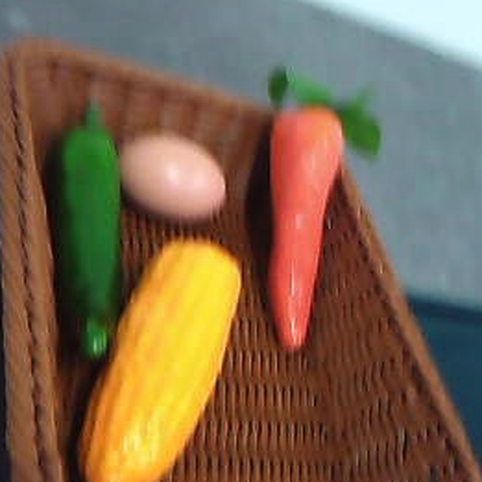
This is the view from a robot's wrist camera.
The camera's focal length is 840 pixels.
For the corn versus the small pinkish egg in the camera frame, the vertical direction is down.
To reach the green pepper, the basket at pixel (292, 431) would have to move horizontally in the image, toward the left.
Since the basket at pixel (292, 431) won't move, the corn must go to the right in the image to meet it.
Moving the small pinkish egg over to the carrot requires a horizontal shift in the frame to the right.
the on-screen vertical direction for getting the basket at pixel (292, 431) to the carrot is up
